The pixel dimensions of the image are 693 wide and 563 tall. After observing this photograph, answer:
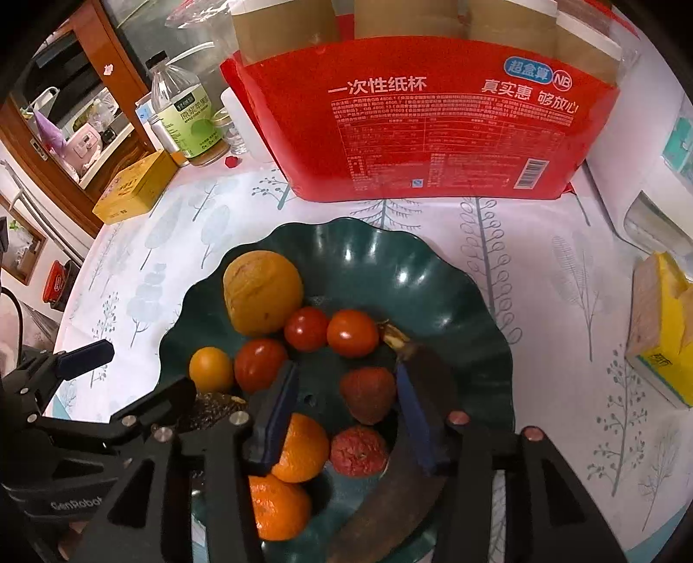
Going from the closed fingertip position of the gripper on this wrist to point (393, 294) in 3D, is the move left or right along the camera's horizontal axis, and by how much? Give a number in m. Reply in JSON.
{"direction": "right", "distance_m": 0.028}

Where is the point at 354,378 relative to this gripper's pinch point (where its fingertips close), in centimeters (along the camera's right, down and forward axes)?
(0.3, 0.5, 0.4)

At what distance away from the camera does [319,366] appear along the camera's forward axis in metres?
0.162

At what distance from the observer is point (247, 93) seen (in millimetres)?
119

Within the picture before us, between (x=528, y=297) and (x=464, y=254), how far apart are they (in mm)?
60

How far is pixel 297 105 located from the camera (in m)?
0.123

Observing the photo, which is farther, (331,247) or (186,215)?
(186,215)

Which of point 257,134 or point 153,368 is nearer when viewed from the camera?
point 153,368

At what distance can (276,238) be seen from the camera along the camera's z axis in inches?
7.37

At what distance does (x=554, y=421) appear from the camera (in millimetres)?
122

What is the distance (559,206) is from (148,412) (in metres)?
0.342

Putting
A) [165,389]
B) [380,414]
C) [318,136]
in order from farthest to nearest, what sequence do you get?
1. [318,136]
2. [380,414]
3. [165,389]

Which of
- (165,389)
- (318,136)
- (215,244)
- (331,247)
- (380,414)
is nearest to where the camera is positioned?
(165,389)

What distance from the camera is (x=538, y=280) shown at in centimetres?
16.4

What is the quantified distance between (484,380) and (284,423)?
107 mm

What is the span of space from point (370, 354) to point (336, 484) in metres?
0.085

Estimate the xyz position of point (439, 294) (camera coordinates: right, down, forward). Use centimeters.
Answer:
(5.6, -0.2, 15.4)

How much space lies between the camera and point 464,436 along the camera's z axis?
2.67 inches

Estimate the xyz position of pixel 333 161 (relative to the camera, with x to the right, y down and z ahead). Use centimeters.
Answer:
(-1.0, -9.9, 17.4)

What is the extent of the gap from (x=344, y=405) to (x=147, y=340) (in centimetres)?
20.4

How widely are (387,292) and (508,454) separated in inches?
4.82

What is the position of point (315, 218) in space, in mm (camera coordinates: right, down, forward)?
(-28, -70, 223)

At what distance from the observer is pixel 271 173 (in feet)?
0.872

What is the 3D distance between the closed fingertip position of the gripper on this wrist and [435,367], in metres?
0.045

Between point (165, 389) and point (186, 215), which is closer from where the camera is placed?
point (165, 389)

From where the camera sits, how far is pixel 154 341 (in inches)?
7.93

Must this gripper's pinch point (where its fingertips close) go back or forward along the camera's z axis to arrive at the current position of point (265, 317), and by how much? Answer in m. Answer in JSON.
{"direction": "forward", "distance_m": 0.019}
